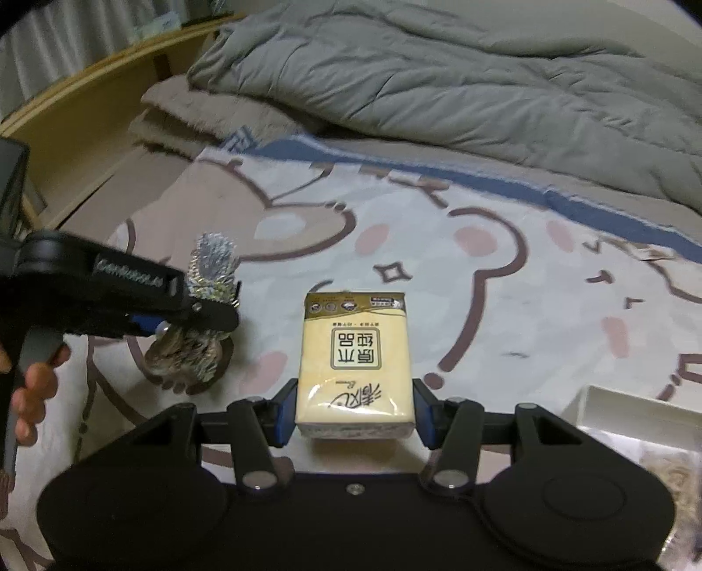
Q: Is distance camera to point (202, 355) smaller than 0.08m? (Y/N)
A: N
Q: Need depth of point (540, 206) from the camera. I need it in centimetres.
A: ~33.7cm
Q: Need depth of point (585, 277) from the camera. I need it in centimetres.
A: ~26.6cm
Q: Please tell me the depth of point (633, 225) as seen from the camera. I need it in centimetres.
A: ~31.6cm
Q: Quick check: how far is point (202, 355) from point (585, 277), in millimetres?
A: ~339mm
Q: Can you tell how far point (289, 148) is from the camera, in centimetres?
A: ~46.2cm
